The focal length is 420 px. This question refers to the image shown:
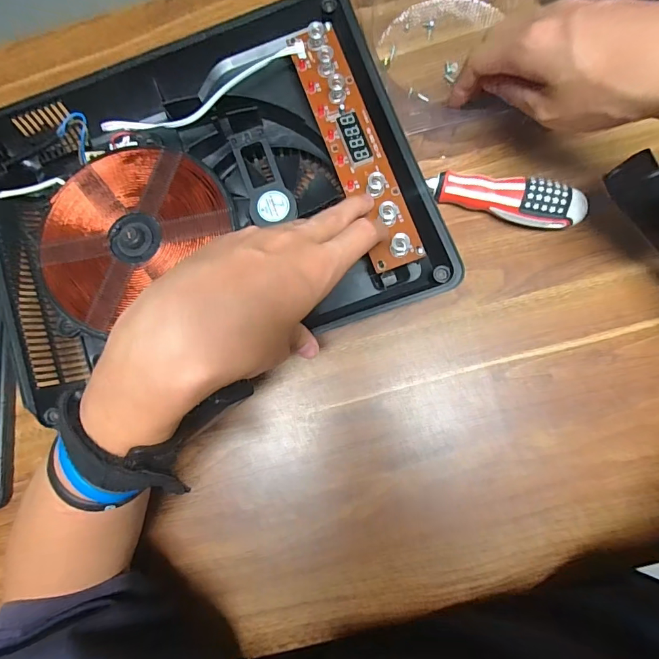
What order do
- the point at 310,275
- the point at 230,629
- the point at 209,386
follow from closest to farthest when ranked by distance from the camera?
the point at 209,386 → the point at 310,275 → the point at 230,629

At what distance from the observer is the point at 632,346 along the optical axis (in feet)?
1.145

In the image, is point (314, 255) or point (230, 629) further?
point (230, 629)

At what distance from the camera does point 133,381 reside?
0.600ft

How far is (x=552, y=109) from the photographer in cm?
27.2

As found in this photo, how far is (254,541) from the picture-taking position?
338 mm

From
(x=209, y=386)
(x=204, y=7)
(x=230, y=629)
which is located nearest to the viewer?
(x=209, y=386)

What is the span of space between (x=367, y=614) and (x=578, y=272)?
0.324 m

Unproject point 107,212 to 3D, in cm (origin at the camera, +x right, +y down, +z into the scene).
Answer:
(-17.7, -9.3, 32.2)

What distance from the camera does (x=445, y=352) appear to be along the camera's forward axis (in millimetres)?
352

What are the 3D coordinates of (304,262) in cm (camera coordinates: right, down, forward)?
(-1.4, -3.7, 22.6)

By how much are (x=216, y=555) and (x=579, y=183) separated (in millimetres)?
434

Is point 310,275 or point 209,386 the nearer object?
point 209,386

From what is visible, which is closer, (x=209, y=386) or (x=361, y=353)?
(x=209, y=386)

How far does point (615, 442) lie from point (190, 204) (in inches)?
15.10

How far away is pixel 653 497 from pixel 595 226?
220mm

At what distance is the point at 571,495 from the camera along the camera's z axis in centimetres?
33.6

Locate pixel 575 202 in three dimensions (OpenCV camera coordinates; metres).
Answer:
(0.190, -0.098, 0.331)

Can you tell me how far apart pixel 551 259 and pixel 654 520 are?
215 mm

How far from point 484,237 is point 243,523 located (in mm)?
314

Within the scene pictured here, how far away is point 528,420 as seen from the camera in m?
0.342

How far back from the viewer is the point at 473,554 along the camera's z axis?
332 mm

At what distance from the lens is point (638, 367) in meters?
0.348
